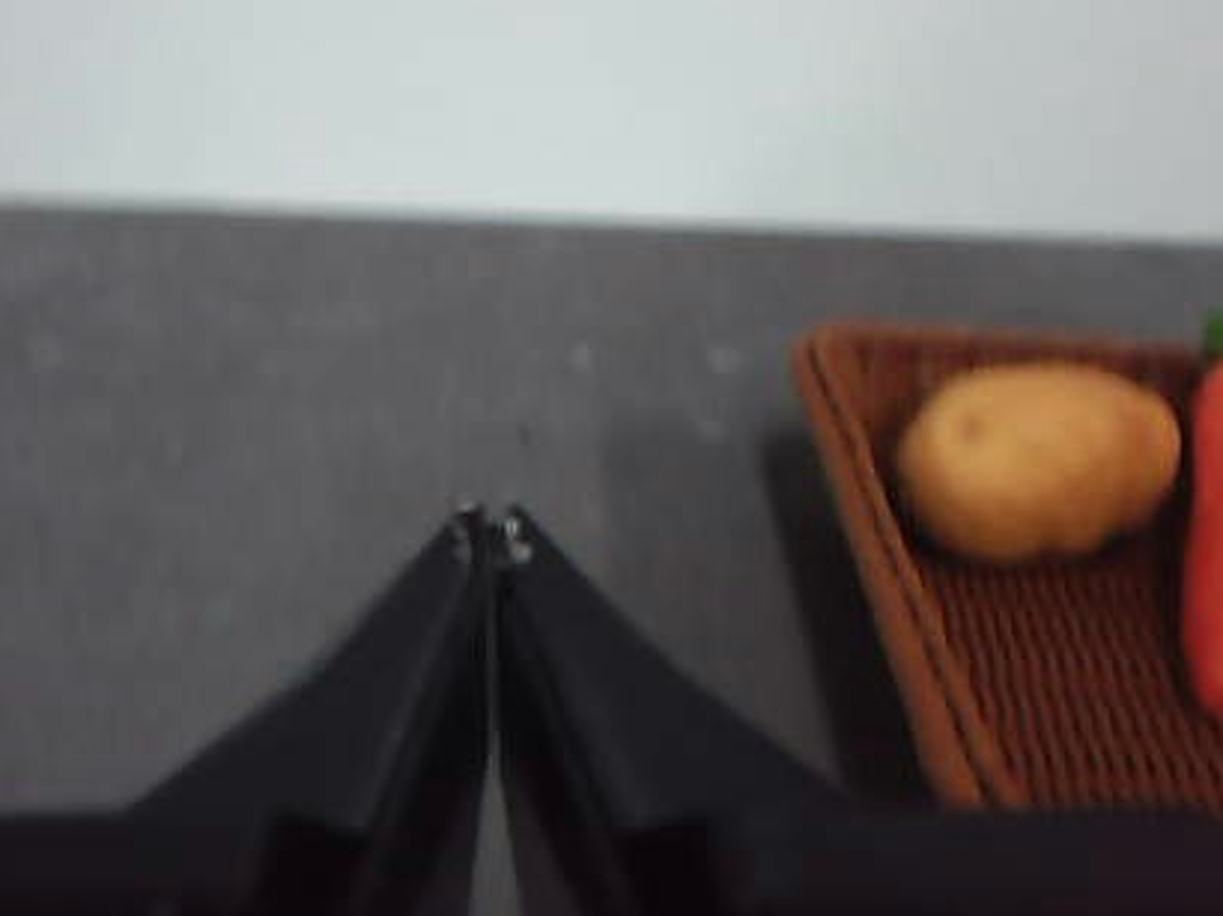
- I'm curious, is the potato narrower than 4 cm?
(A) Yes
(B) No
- (B)
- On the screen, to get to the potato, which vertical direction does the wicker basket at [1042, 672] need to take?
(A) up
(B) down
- (A)
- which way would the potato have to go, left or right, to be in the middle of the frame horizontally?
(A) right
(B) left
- (B)
